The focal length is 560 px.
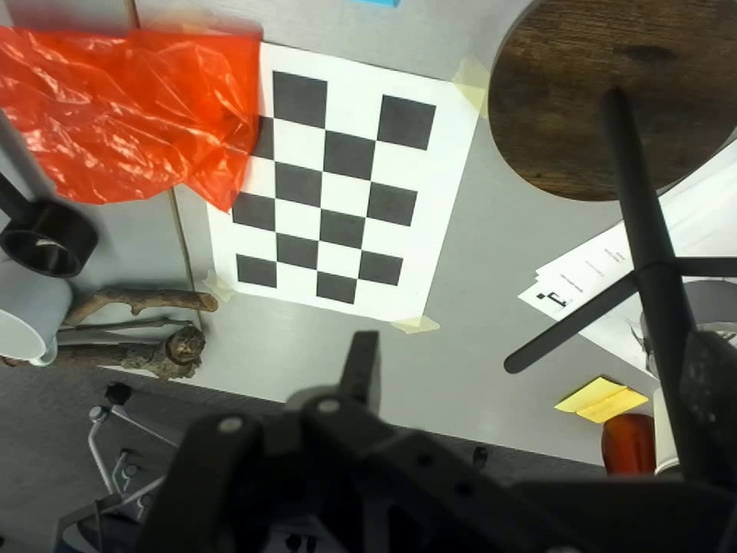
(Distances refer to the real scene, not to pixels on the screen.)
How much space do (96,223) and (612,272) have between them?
49.0cm

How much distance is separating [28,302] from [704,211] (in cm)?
63.0

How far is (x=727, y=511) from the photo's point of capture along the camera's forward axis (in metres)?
0.08

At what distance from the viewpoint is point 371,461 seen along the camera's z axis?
93mm

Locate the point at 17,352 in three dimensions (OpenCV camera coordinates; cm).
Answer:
(-36.6, 8.0, 62.7)

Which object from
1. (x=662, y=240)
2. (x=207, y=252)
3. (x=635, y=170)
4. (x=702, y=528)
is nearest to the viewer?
(x=702, y=528)

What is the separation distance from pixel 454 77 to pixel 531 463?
5.980 feet

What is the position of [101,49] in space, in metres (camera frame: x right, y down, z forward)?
(-0.181, -0.155, 0.405)

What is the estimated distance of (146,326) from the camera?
2.158ft

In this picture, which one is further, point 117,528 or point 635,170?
point 117,528

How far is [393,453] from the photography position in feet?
0.31

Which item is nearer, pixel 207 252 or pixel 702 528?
pixel 702 528

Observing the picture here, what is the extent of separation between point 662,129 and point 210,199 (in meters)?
0.36

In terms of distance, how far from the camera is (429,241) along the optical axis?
0.51 meters

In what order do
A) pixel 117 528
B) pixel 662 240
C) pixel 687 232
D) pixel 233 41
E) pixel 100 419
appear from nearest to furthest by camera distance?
pixel 662 240
pixel 233 41
pixel 687 232
pixel 117 528
pixel 100 419

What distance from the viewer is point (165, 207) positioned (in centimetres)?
53.9

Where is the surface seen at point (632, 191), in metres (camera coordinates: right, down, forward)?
(0.136, -0.044, 0.280)

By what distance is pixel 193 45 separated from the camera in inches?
15.66

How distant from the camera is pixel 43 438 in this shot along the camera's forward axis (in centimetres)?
288.7

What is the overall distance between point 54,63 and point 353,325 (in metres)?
0.35

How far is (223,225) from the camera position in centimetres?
54.2

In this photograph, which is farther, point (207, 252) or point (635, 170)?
point (207, 252)

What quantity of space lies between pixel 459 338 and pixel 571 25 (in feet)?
1.13
